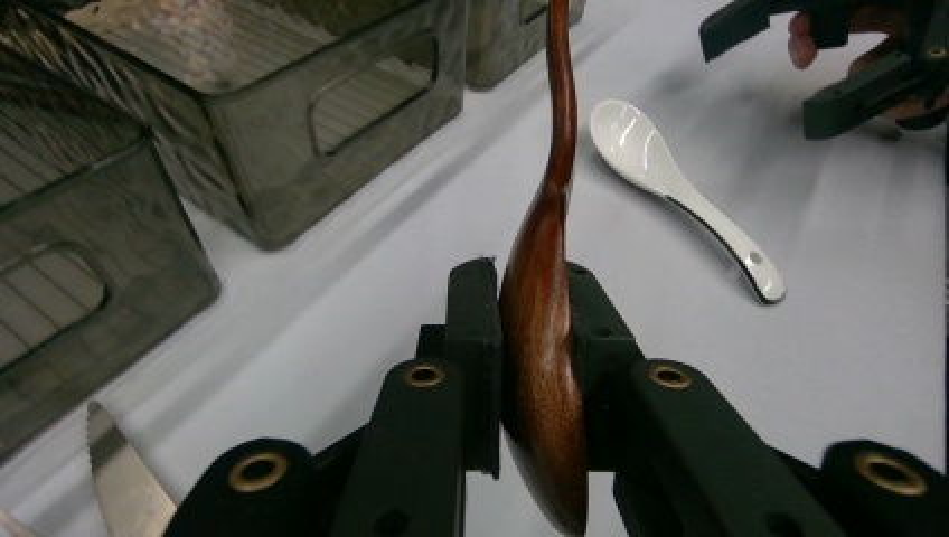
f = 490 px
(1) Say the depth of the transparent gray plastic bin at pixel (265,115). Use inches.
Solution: Somewhere near 6.7 inches.
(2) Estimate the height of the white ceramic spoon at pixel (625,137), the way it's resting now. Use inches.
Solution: It stands 0.8 inches high.
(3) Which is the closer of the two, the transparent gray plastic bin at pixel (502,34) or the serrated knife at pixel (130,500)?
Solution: I'd say the serrated knife.
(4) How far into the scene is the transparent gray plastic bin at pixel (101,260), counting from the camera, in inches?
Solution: It's 5.8 inches away.
